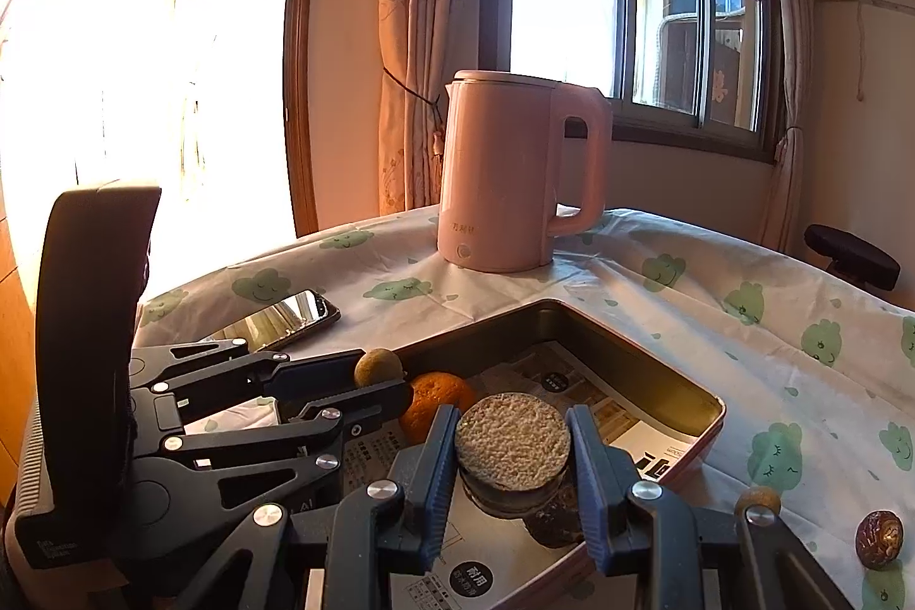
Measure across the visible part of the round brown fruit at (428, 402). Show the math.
Actual span ≈ 4.2 cm
Edge pixels: (400, 423), (462, 378)
Apparent span = sqrt((462 - 400)^2 + (423 - 378)^2) = 77 px
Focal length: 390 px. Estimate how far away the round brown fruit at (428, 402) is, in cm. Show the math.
Depth = focal length * actual span / apparent span = 390 * 4.2 / 77 = 21.3 cm
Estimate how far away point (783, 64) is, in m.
1.418
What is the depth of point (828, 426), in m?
0.215
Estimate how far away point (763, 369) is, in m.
0.274
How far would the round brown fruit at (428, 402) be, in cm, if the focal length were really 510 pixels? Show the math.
Depth = focal length * actual span / apparent span = 510 * 4.2 / 77 = 27.8 cm
